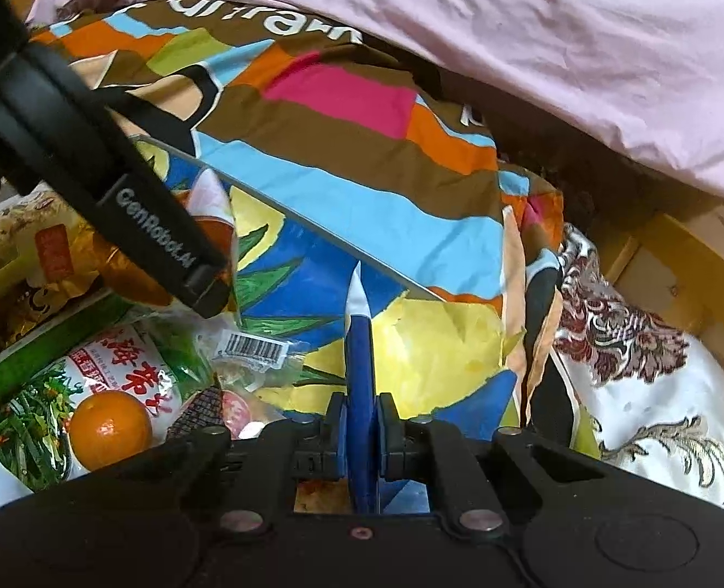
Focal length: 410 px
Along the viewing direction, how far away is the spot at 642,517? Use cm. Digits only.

4.7

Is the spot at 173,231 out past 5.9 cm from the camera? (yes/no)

yes

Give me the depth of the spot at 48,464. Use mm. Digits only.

109

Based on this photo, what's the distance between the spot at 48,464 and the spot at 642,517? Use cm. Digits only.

17.7

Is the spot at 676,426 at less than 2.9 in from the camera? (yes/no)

no

